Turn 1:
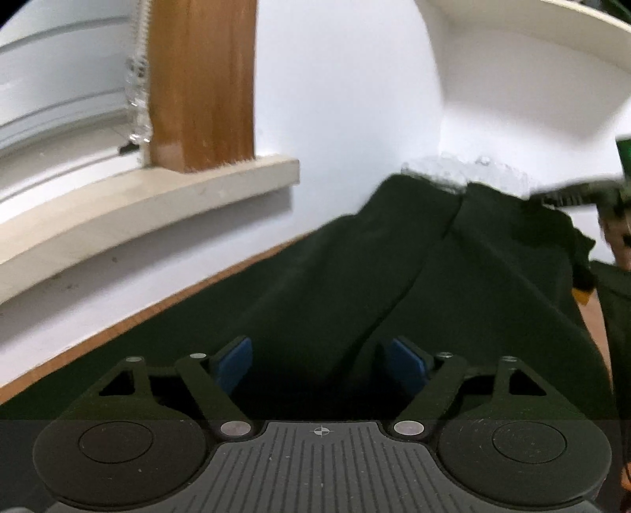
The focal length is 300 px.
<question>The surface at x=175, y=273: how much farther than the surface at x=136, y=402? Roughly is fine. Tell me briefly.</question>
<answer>The surface at x=175, y=273 is 22 centimetres farther back.</answer>
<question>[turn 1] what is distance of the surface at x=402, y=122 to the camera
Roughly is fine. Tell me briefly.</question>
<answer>The depth is 50 centimetres.</answer>
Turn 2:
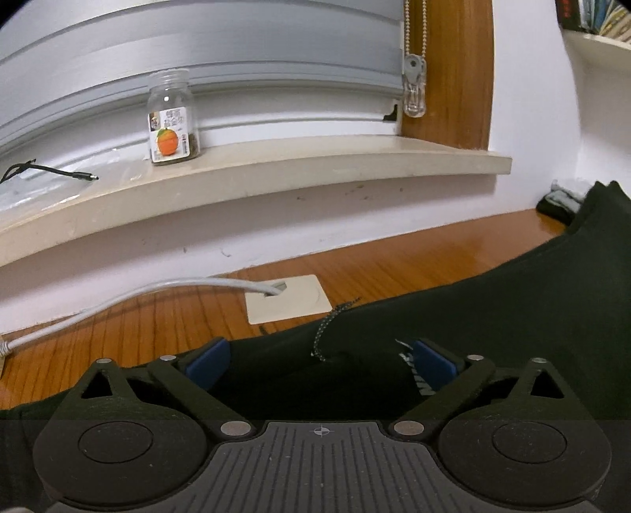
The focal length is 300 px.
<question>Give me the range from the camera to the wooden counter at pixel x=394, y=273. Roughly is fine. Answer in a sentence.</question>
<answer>The camera is 30 centimetres from the wooden counter at pixel x=394, y=273.</answer>
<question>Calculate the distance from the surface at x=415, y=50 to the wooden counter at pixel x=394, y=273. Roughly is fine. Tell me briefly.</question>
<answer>31 centimetres or so.</answer>
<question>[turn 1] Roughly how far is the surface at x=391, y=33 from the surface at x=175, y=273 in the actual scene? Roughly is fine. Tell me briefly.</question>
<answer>They're about 51 centimetres apart.</answer>
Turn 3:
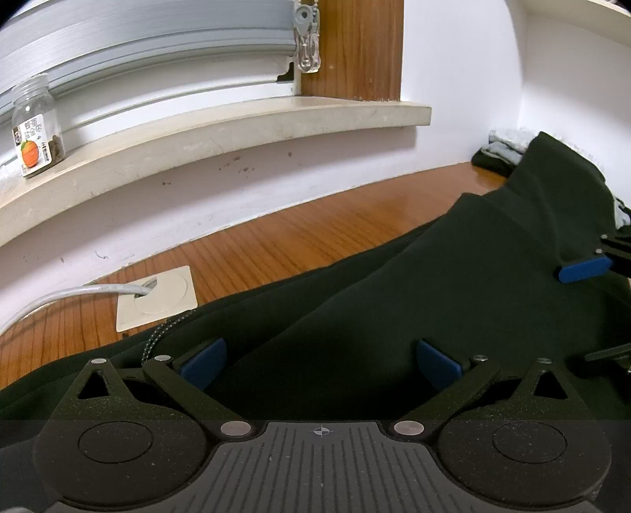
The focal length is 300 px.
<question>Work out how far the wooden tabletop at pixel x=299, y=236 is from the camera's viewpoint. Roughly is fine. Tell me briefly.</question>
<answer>It's 28 centimetres away.</answer>
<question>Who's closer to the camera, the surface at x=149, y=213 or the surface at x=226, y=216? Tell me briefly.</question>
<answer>The surface at x=149, y=213, by the look of it.</answer>
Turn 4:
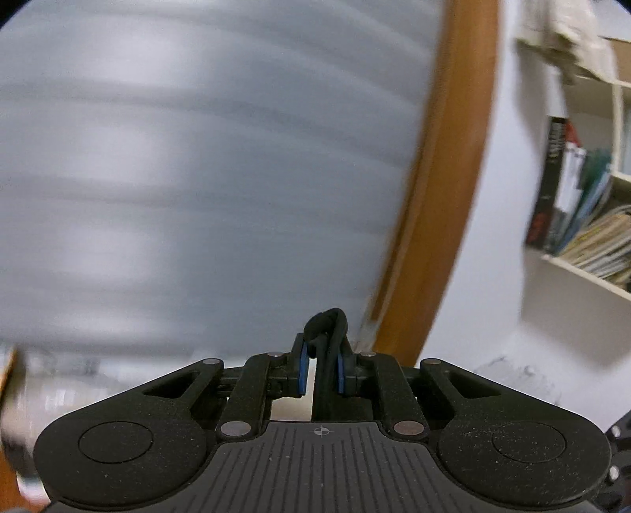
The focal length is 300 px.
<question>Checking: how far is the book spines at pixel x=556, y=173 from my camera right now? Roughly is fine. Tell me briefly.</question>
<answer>56 centimetres.</answer>
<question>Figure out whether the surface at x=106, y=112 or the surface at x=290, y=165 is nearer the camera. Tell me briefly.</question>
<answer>The surface at x=106, y=112 is the nearer one.</answer>
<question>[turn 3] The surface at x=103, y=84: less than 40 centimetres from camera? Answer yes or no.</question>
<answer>yes</answer>
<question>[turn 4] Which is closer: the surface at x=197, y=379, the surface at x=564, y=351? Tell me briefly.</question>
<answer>Closer: the surface at x=197, y=379</answer>
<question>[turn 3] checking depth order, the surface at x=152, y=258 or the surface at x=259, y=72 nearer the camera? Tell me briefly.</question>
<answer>The surface at x=152, y=258 sits closer.</answer>
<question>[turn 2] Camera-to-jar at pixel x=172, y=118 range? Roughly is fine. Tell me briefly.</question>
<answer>Estimated at 21 centimetres.</answer>
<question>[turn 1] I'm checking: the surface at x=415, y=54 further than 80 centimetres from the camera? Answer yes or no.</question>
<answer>no</answer>
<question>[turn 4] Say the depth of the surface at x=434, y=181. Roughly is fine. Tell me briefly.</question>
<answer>Approximately 46 centimetres.</answer>
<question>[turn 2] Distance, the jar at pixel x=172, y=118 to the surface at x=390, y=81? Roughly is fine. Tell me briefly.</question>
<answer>I get 29 centimetres.</answer>
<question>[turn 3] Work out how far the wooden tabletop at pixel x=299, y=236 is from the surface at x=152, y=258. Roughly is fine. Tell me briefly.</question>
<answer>Straight line: 15 centimetres.</answer>
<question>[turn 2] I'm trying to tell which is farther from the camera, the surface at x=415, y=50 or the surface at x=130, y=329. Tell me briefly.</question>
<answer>The surface at x=415, y=50 lies farther out.</answer>
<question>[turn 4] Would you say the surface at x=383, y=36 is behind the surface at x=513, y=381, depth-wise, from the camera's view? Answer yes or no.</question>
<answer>no</answer>
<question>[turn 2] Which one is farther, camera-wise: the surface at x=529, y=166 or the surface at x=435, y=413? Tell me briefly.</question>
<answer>The more distant is the surface at x=529, y=166.</answer>
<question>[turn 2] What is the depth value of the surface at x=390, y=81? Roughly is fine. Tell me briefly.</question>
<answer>The surface at x=390, y=81 sits about 34 centimetres away.</answer>
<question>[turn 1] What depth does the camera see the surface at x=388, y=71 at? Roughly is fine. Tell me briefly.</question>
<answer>The depth is 42 centimetres.</answer>
